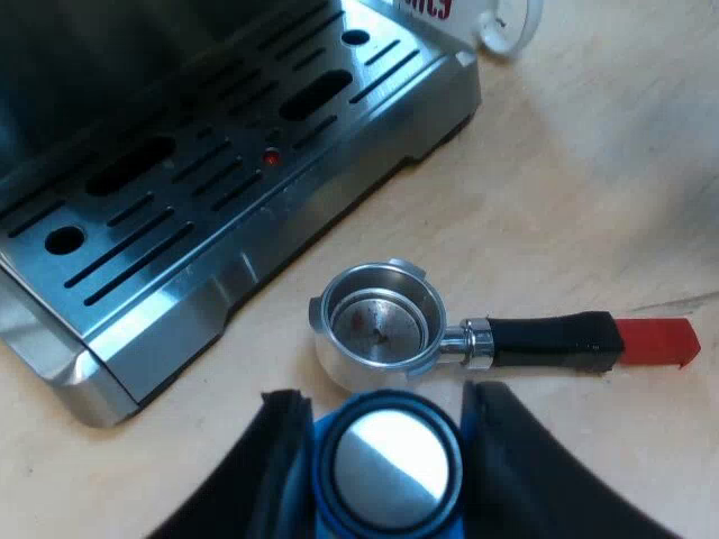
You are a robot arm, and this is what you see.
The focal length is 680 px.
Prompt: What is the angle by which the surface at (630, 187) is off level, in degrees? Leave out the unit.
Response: 0

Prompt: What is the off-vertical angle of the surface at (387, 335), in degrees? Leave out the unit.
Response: 87

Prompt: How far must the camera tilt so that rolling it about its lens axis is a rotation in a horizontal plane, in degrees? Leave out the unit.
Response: 36

